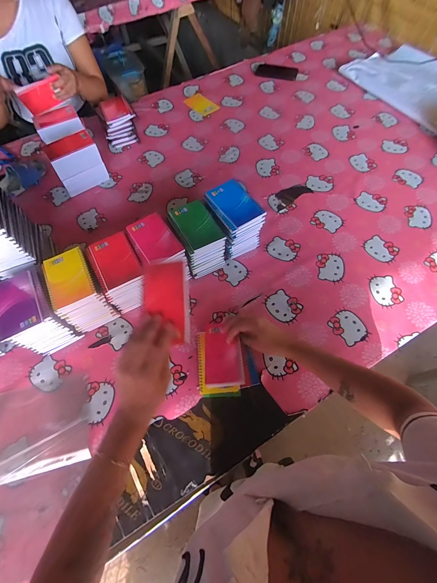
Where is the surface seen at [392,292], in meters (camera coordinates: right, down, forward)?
(0.437, 0.003, 0.674)

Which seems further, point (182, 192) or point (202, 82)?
point (202, 82)

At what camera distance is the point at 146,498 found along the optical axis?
1.633 feet

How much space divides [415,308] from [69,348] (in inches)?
32.77

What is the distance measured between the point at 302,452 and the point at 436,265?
43.53 inches

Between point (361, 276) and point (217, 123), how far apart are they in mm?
758

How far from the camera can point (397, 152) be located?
2.997ft

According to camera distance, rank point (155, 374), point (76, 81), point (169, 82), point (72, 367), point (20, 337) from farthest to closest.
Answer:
point (169, 82) > point (76, 81) > point (72, 367) > point (20, 337) > point (155, 374)

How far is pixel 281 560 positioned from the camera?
0.213 metres

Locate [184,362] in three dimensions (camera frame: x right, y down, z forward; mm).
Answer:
(-76, 160, 605)

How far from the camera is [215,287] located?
68.5cm

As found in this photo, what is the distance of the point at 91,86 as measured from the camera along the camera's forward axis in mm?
970

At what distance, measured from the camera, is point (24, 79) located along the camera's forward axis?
3.049 feet

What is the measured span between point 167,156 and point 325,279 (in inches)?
26.29

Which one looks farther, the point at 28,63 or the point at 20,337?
the point at 28,63

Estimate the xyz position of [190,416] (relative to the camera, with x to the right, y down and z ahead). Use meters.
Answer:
(-0.058, 0.258, 0.556)

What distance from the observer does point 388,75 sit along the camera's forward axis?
3.549 feet

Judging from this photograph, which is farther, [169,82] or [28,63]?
[169,82]

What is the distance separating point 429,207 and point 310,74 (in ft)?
2.540

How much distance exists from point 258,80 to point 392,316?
1.065 metres

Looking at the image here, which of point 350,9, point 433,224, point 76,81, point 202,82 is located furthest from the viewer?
point 350,9

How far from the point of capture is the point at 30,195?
0.849 m

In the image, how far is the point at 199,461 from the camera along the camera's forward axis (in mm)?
521
